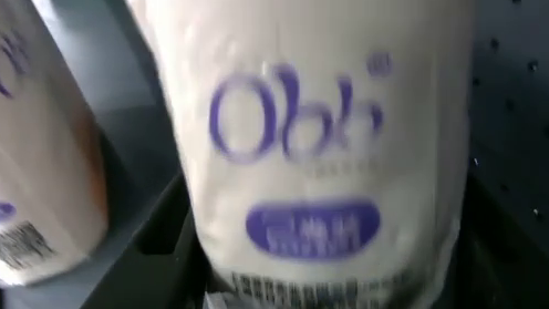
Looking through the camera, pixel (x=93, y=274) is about 22.5 centimetres away.
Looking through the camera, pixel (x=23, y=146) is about 17.7 centimetres away.
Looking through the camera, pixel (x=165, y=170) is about 26.9 centimetres away.
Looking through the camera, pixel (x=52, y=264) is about 21.8 centimetres away.
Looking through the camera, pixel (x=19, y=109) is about 17.0 centimetres away.
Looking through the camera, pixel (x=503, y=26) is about 19.6 centimetres away.
